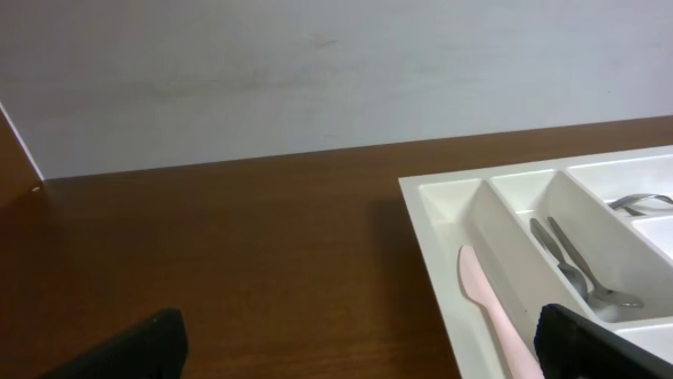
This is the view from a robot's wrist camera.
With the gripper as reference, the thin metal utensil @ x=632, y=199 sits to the right.
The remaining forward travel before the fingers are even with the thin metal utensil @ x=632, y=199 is 282 millimeters.
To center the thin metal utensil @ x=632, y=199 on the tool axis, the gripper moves 289 millimeters to the right and 106 millimeters down.
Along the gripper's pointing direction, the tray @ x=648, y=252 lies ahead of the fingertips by 167 millimeters.
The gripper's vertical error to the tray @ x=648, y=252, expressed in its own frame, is 94 millimeters down.
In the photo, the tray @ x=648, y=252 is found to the right of the gripper.
